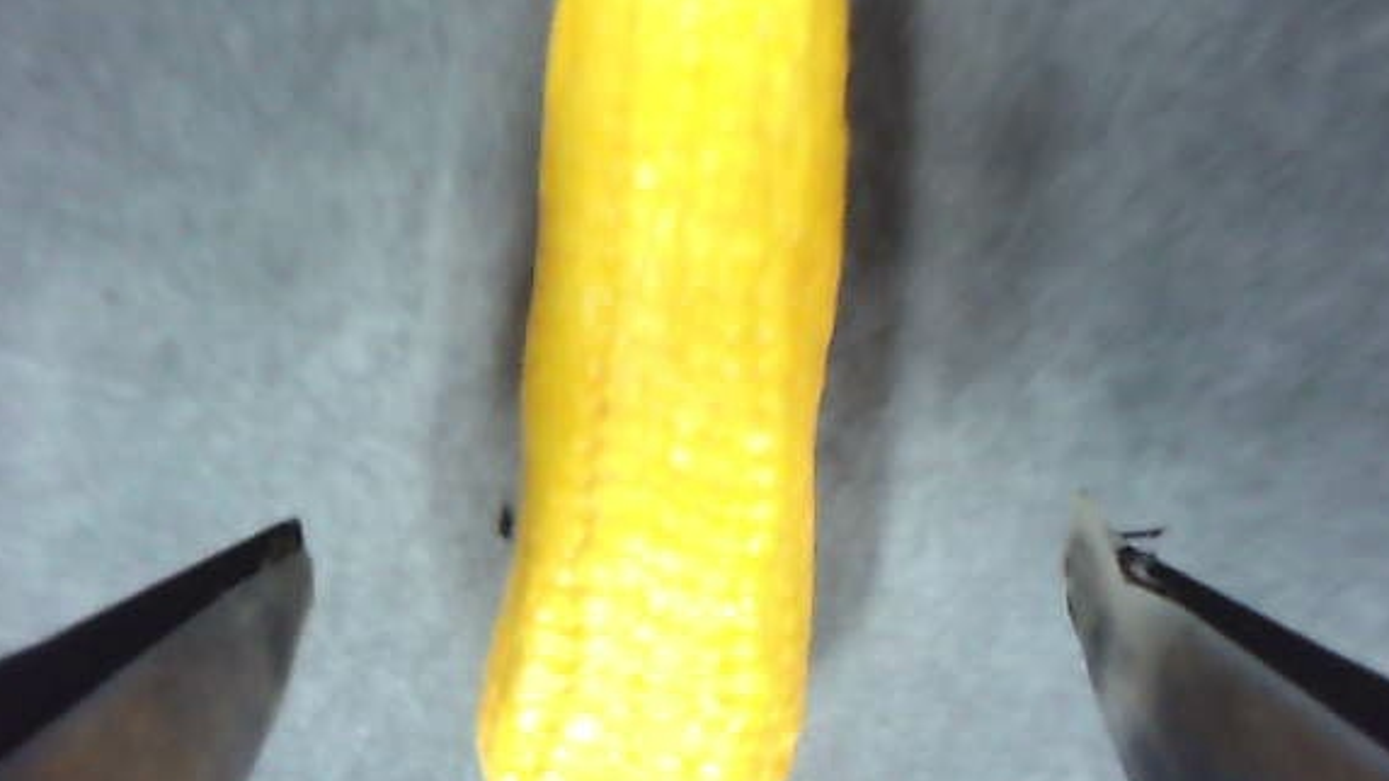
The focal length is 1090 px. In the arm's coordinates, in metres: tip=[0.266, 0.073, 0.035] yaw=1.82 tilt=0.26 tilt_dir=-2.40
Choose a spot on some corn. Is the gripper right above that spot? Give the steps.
Corn: pixel (670, 369)
Where the gripper would land: (699, 551)
Gap right in the image ≈ -0.003 m
Gap up in the image ≈ 0.024 m
Image right, in the arm's axes = (cos(yaw), sin(yaw)) = (cos(1.82), sin(1.82)) = (-0.247, 0.969)
Image up, in the arm's axes = (-sin(yaw), cos(yaw)) = (-0.969, -0.247)
Move = gap right × image right + gap up × image up = -0.003 × (-0.247, 0.969) + 0.024 × (-0.969, -0.247) = (-0.023, -0.009) m
Target = tip + move = (0.266, 0.073) + (-0.023, -0.009) = (0.243, 0.064) m
Distance to move = √((-0.023)² + (-0.009)²) = 0.025 m
Lined up (within 0.02 m)? 0.025 ≥ 0.02, so no
